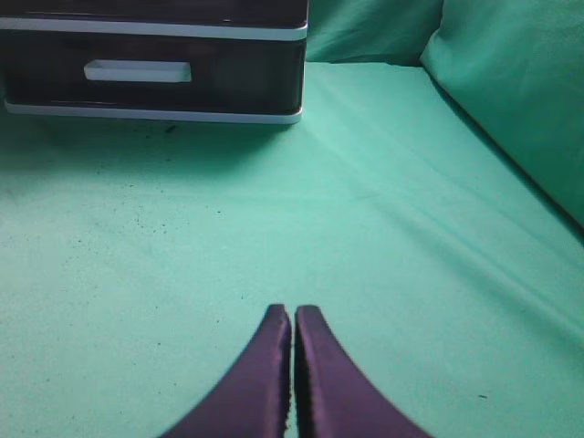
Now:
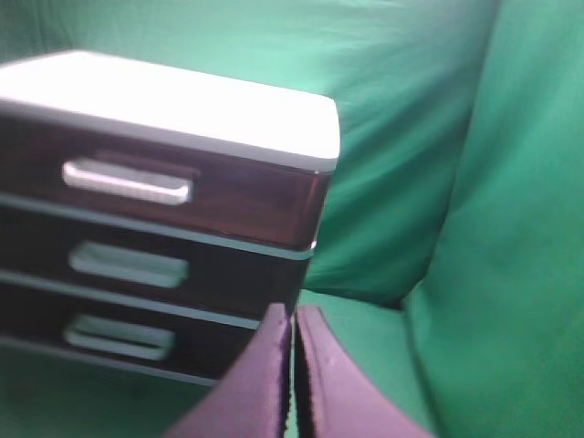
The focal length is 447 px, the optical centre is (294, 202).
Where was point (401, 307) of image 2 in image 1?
[421, 64]
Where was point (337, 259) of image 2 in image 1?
[347, 22]
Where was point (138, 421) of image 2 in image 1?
[175, 144]
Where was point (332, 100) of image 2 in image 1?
out of view
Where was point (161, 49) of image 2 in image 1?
out of view
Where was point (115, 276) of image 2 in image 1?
out of view
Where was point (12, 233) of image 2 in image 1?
out of view
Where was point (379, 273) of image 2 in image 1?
[393, 29]
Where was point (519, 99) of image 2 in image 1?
out of view
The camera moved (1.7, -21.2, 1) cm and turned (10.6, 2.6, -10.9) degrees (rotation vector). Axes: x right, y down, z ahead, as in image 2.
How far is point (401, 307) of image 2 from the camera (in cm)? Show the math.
Match in image 1: (421, 64)
Lens distortion: small
Without the rotation = (421, 64) rotated by (-10.6, -2.6, 10.9) degrees = (411, 174)
Parallax in y = 174 - 307 = -133 px
Pixels from centre = 174 - 202 = -28 px
Depth = (focal length · move down - pixels from centre · move ahead) / parallax = (447 · (-21.2) - (-28) · 1) / (-133) = (-9476.4 - (-28)) / (-133) = -9448.4 / (-133) = 71.0 cm
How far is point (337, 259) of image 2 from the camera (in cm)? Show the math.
Match in image 1: (347, 22)
Lens distortion: small
Without the rotation = (347, 22) rotated by (-10.6, -2.6, 10.9) degrees = (348, 123)
Parallax in y = 123 - 259 = -136 px
Pixels from centre = 123 - 202 = -79 px
Depth = (focal length · move down - pixels from centre · move ahead) / parallax = (447 · (-21.2) - (-79) · 1) / (-136) = (-9476.4 - (-79)) / (-136) = -9397.4 / (-136) = 69.1 cm
